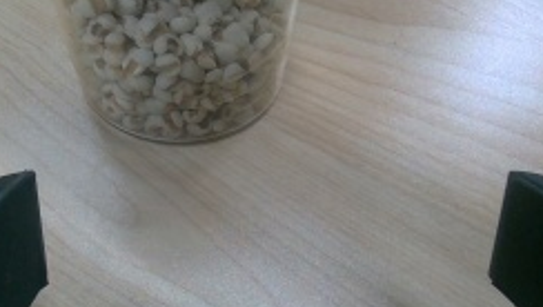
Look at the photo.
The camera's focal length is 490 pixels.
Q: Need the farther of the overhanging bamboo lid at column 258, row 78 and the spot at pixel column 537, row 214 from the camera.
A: Not in the image
